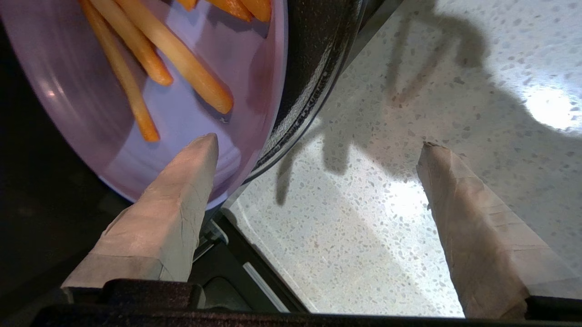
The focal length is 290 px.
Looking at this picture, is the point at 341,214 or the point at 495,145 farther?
the point at 341,214

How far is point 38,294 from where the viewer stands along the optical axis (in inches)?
7.14

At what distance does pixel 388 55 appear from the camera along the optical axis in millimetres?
172

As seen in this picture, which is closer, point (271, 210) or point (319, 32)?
point (319, 32)

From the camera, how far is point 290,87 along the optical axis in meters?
0.14

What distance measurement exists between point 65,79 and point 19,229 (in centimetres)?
10.5

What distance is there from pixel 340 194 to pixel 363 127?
5.5 centimetres

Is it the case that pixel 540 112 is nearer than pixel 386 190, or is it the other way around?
pixel 540 112

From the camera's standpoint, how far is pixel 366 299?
24.5 cm

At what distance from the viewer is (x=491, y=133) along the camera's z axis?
161mm

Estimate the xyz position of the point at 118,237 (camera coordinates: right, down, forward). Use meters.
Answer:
(-0.046, 0.019, 0.076)

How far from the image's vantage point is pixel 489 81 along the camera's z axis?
15.3 cm

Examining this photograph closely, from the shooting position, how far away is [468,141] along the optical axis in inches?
6.60

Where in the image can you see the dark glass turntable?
[314, 68]

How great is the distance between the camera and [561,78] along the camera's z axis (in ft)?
0.46

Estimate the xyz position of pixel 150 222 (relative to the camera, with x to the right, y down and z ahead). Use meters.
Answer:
(-0.039, 0.016, 0.081)

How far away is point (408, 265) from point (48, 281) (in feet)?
0.80
